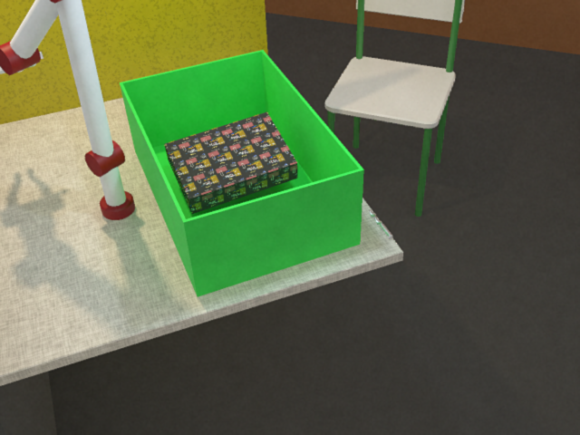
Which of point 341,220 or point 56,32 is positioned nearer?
point 341,220

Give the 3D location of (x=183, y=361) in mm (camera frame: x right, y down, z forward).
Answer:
(-359, 484, 2292)

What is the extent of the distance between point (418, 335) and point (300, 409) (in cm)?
49.5

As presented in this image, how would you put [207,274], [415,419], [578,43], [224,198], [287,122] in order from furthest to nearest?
[578,43] → [415,419] → [287,122] → [224,198] → [207,274]

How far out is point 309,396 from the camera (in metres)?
2.17

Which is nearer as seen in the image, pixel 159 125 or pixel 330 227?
pixel 330 227

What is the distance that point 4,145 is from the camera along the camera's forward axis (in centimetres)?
195.7

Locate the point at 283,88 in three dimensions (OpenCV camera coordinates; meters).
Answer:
(-0.018, -0.339, 1.784)

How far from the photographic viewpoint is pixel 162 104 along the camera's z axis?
6.064ft

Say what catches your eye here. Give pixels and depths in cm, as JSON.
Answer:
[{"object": "box", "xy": [230, 162], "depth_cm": 165.2}]

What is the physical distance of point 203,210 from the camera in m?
1.71

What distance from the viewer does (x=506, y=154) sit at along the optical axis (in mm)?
3096

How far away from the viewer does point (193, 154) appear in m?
1.67

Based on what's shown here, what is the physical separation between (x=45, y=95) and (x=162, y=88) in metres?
0.45

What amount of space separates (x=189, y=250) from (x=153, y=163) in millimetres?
266

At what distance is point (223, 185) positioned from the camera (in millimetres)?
1609

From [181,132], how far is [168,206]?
460 mm

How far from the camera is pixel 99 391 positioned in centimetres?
221.1
